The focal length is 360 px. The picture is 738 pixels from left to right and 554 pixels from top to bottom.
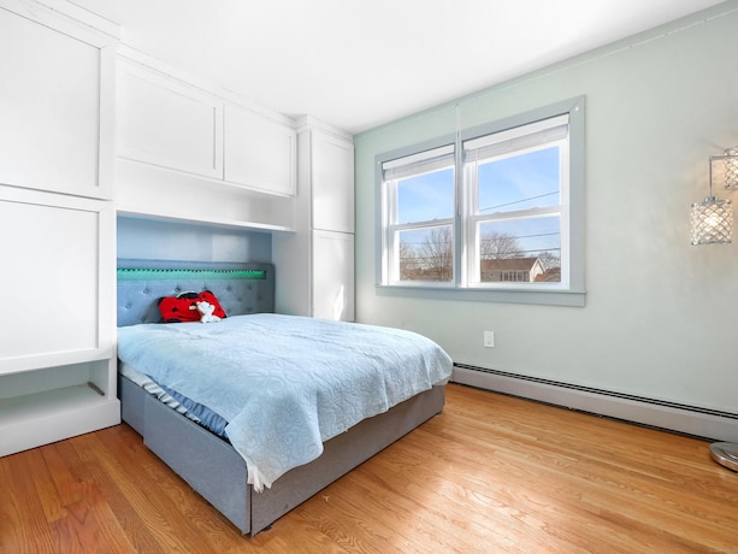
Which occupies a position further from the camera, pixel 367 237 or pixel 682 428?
pixel 367 237

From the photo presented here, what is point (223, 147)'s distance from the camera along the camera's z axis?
117 inches

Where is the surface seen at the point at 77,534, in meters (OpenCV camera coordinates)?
(-1.05, 0.92, 1.27)

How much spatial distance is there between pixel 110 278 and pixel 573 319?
306cm

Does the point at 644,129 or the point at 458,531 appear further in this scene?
the point at 644,129

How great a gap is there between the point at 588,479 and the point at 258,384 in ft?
5.05

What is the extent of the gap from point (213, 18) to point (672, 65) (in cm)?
275

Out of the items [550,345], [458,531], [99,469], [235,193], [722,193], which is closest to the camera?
[458,531]

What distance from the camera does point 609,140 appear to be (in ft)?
7.72

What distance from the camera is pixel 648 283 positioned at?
222 centimetres

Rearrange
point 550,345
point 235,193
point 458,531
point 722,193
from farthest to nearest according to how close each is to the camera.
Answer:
point 235,193, point 550,345, point 722,193, point 458,531

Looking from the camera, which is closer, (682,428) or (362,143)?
(682,428)

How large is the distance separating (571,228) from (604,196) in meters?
0.27

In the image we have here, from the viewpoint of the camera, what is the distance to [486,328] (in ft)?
9.54

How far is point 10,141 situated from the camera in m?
1.84

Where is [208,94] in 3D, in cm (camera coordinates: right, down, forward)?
(-129, -147, 286)

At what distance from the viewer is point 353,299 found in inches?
152

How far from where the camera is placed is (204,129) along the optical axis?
9.34ft

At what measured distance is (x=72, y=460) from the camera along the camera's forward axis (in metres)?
1.77

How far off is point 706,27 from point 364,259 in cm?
292

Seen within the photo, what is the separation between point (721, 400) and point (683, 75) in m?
1.88

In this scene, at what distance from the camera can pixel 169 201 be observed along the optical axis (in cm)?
293

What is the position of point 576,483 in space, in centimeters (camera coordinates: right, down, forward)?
(93, 93, 161)
